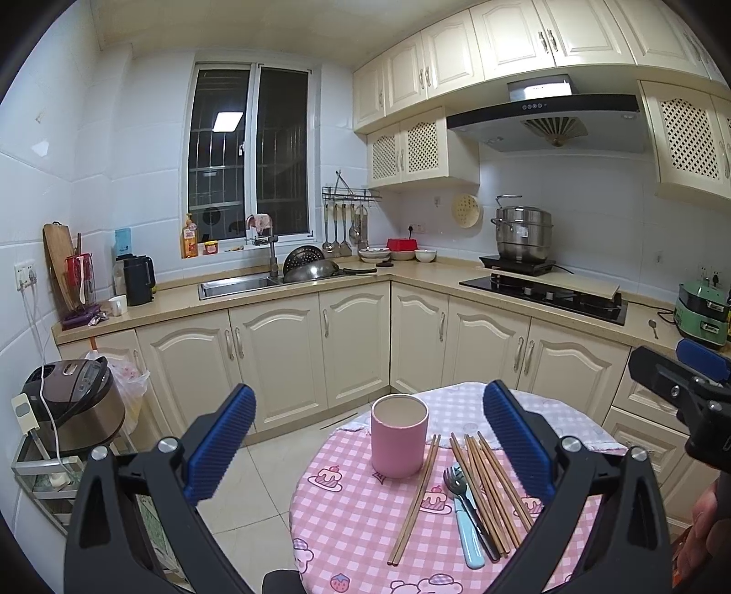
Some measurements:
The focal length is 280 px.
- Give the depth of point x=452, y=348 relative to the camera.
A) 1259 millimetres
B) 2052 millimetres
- A) 1259 millimetres
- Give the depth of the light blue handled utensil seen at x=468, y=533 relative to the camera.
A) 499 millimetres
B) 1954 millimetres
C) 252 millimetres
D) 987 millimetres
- C) 252 millimetres
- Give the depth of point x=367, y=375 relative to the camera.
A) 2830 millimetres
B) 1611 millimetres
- B) 1611 millimetres
